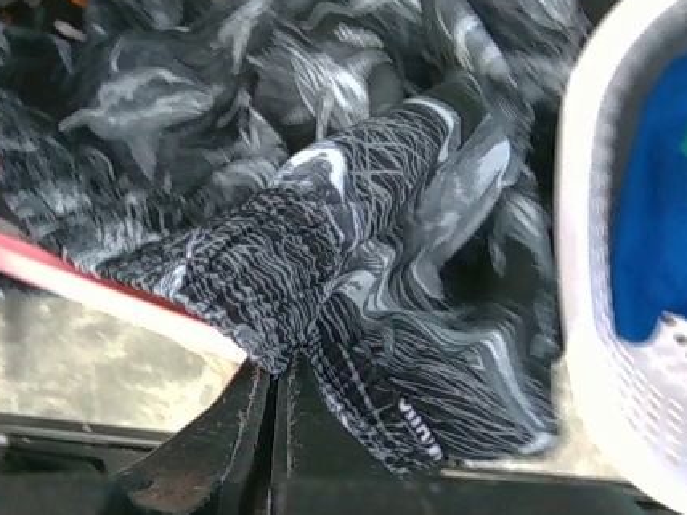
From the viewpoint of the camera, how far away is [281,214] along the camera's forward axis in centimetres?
14.8

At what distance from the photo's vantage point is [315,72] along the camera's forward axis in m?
0.331

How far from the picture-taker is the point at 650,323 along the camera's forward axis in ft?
1.126

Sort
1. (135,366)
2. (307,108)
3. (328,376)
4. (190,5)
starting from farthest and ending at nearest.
(135,366)
(190,5)
(307,108)
(328,376)

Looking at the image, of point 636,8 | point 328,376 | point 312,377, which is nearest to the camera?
point 312,377

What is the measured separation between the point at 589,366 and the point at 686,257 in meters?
0.087

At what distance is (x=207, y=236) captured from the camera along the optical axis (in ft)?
0.440

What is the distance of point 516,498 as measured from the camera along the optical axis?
3.3 cm

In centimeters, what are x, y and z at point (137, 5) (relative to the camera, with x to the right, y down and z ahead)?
(-13.2, -16.1, 40.0)

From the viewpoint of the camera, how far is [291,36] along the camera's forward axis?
0.344 meters

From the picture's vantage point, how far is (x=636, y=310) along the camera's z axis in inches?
13.06

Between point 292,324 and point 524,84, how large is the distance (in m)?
0.222

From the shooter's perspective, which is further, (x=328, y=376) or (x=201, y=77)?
(x=201, y=77)

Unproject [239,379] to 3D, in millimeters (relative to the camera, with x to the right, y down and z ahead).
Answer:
(-20, 24, 120)

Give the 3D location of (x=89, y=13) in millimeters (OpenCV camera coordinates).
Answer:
(-160, -153, 390)

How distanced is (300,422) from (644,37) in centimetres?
24.2

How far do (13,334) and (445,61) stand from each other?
0.446 meters

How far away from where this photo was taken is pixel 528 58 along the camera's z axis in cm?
31.3

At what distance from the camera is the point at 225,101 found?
1.161 feet

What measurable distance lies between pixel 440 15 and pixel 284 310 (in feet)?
0.713

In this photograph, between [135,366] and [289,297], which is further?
[135,366]

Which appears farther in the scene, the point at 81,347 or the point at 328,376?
the point at 81,347

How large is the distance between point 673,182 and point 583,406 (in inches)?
4.52
